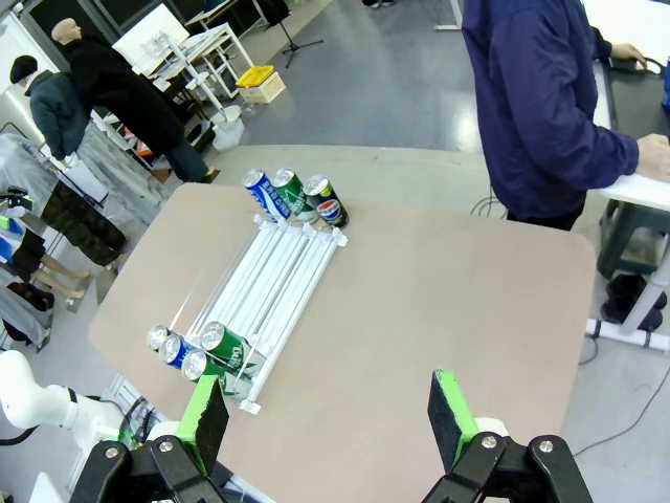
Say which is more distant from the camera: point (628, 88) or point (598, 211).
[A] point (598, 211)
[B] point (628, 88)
A

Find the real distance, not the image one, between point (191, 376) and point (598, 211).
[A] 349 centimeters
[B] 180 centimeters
B

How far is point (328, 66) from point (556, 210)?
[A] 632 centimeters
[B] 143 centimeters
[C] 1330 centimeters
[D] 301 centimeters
D

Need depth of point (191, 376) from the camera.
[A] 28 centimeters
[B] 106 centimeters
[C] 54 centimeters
C

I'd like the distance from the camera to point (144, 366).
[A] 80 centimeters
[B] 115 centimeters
A

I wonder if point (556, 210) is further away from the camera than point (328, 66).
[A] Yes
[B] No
B

